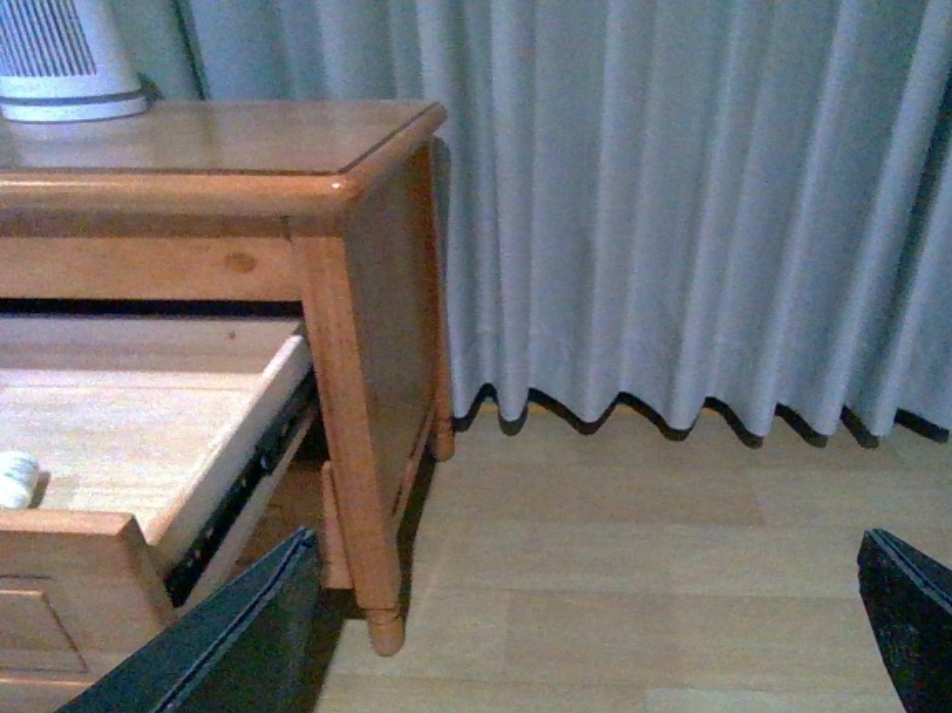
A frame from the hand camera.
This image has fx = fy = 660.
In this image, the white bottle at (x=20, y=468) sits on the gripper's left.
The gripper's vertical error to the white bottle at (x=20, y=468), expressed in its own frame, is 14.5 centimetres down.
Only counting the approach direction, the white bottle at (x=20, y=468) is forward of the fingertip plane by 22.4 centimetres.
